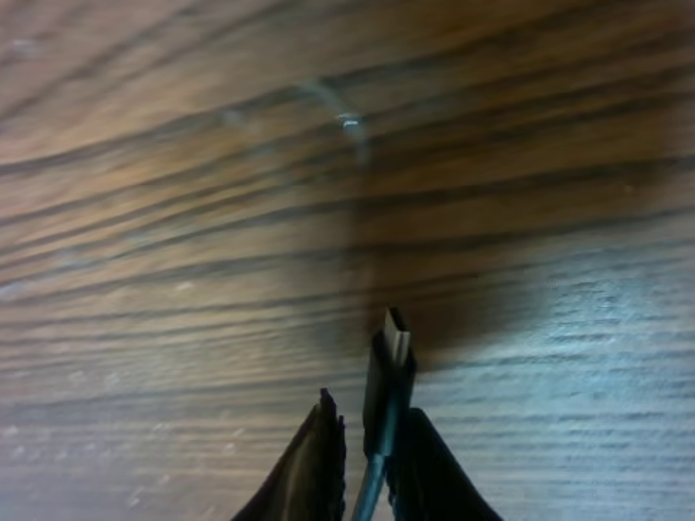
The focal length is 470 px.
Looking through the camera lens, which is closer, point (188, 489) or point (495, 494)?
point (495, 494)

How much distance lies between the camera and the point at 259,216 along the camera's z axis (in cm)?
9.7

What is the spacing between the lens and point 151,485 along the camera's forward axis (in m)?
0.16

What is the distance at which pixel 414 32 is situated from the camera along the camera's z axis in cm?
7.2

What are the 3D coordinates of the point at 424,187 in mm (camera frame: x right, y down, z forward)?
(14, -13, 83)

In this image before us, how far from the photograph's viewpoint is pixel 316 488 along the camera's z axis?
63mm

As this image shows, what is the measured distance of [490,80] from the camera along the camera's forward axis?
72 mm

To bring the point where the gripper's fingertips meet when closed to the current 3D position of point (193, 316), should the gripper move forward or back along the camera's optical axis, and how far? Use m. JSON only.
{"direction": "forward", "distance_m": 0.022}

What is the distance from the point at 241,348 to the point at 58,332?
57 mm

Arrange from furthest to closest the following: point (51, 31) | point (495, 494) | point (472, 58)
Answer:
point (495, 494) > point (51, 31) > point (472, 58)

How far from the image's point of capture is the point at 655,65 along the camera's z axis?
2.52 inches

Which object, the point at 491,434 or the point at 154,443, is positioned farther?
the point at 154,443

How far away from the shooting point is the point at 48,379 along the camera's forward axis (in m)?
0.15

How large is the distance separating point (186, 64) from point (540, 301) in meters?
0.08

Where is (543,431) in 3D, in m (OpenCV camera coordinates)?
(0.044, 0.038, 0.102)

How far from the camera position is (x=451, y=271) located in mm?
90

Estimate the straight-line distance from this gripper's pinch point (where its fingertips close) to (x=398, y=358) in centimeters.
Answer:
1.8

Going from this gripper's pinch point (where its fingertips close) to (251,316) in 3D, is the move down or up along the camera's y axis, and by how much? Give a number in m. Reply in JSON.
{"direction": "up", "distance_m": 0.022}

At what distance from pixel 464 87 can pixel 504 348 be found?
0.05 meters

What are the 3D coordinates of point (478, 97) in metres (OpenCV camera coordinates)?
(0.021, -0.026, 0.074)

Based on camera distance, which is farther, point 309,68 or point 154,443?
point 154,443

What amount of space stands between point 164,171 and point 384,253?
48 millimetres

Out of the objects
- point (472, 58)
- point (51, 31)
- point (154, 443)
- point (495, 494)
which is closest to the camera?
point (472, 58)

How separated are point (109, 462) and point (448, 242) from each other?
5.60 inches

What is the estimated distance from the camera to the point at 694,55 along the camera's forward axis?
0.203 ft

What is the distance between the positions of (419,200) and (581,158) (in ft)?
0.09

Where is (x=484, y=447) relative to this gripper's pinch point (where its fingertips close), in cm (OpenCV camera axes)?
(2.6, 1.0, 1.4)
